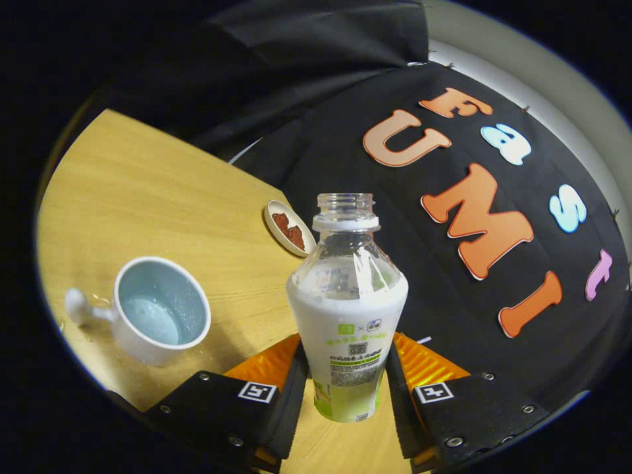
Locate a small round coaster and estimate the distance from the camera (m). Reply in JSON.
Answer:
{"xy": [288, 228], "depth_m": 0.572}

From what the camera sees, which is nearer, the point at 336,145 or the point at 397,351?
the point at 397,351

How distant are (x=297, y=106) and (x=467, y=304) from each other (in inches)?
42.44

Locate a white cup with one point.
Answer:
(153, 315)

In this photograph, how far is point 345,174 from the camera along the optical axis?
715 millimetres

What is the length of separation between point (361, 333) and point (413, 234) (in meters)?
0.56

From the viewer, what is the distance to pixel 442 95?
2.069ft

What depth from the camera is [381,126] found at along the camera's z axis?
2.289ft

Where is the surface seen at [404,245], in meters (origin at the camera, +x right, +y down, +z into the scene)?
(0.251, 0.026, 0.579)

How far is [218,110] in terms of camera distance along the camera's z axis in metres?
0.65

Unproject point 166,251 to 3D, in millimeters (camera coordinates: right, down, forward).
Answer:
(-207, 20, 244)

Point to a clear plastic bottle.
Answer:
(347, 310)

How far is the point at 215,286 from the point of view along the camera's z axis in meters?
0.28

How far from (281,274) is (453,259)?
1.510ft

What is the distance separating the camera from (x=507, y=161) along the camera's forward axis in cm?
48.1

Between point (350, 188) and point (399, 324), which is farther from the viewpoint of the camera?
point (350, 188)

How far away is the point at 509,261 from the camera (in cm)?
43.6

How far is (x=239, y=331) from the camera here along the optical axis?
24.0 centimetres

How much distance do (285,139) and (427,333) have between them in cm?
98.9

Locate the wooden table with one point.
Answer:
(153, 190)

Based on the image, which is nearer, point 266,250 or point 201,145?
point 266,250
